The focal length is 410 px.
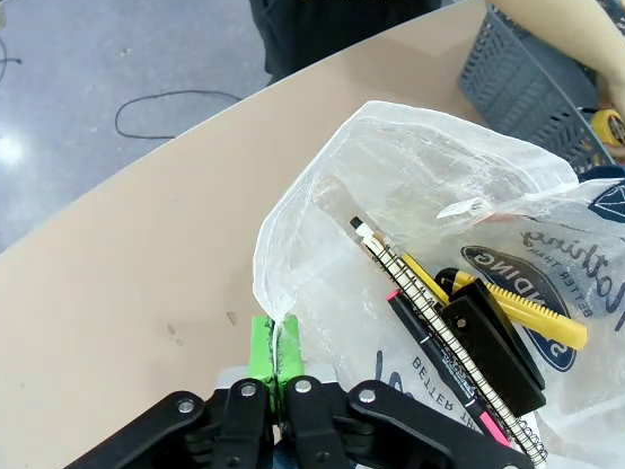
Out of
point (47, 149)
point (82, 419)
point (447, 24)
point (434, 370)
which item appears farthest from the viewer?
point (47, 149)

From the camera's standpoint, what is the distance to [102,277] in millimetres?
368

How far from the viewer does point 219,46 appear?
1470 mm

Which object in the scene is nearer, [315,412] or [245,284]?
[315,412]

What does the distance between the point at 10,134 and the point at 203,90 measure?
88.8 cm

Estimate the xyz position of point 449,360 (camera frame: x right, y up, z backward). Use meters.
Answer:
(0.089, -0.081, -0.247)

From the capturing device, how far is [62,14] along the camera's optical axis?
1.517 m

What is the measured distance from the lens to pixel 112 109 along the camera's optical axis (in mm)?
1399

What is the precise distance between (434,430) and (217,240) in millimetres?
321

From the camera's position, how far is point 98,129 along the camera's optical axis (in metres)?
1.381

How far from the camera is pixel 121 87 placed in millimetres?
1422

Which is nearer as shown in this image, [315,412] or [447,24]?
[315,412]

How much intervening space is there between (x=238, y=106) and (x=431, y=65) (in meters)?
0.228

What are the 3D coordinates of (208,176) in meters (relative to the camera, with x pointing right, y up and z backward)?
(-0.103, 0.058, -0.395)

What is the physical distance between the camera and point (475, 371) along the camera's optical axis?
0.243 meters

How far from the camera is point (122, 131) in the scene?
1.380m

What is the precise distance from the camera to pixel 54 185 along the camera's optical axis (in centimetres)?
132.9

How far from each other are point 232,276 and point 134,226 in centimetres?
11.3

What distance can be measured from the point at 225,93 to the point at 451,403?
1.400 meters

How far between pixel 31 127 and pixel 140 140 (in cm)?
55.2

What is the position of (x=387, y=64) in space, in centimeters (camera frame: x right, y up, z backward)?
(8.7, 19.3, -43.4)

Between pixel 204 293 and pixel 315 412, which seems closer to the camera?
pixel 315 412

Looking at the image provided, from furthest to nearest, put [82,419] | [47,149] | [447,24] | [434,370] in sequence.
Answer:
[47,149], [447,24], [82,419], [434,370]
